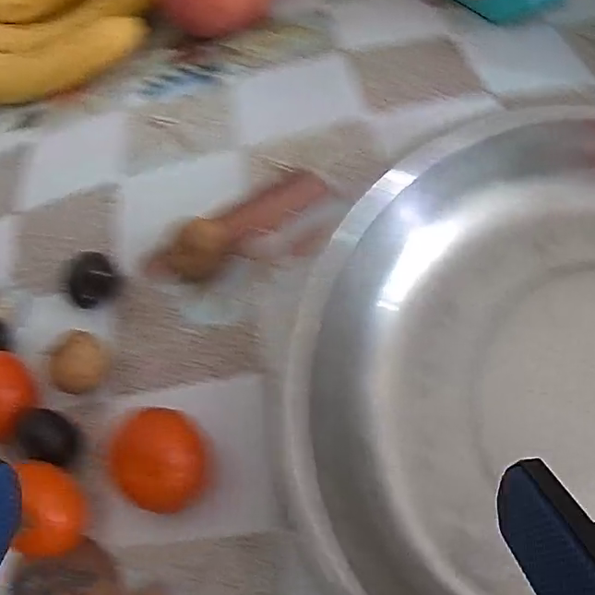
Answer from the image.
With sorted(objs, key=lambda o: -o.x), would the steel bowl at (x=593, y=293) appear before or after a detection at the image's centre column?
Before.
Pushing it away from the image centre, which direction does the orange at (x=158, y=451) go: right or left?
Left.
